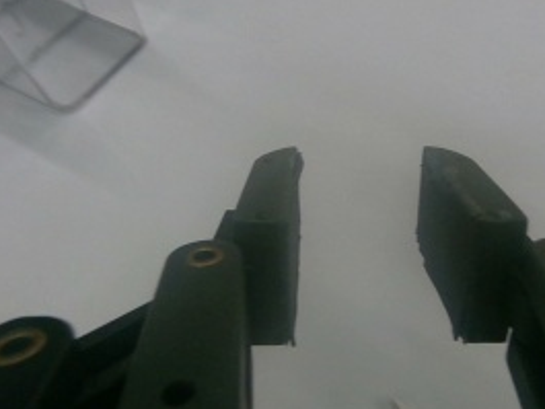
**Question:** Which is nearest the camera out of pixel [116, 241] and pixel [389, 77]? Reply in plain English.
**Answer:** Pixel [116, 241], I think.

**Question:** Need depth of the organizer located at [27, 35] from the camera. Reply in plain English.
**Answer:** Roughly 0.243 m from the viewpoint.

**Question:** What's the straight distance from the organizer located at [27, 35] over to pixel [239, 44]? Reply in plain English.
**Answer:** 0.110 m or so.

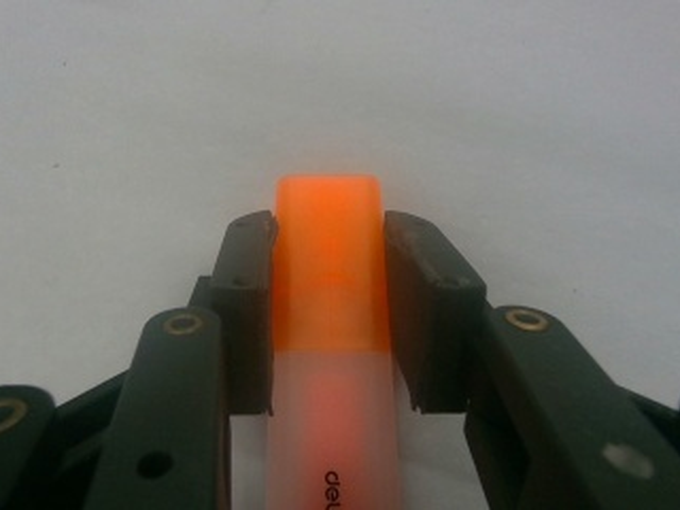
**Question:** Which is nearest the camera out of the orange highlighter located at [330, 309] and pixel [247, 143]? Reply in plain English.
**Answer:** The orange highlighter located at [330, 309], I think.

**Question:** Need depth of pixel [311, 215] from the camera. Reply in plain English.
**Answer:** Roughly 0.097 m from the viewpoint.

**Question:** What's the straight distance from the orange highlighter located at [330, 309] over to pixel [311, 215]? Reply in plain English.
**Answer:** 0.020 m or so.

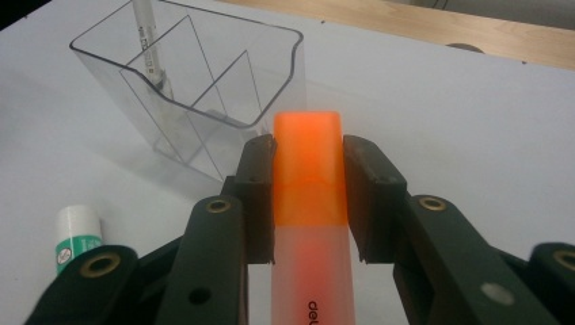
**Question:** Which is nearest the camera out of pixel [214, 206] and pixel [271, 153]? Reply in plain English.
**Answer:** Pixel [214, 206], I think.

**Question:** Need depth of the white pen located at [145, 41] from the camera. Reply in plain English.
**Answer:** Roughly 0.200 m from the viewpoint.

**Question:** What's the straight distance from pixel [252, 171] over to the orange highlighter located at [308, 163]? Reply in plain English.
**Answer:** 0.021 m or so.

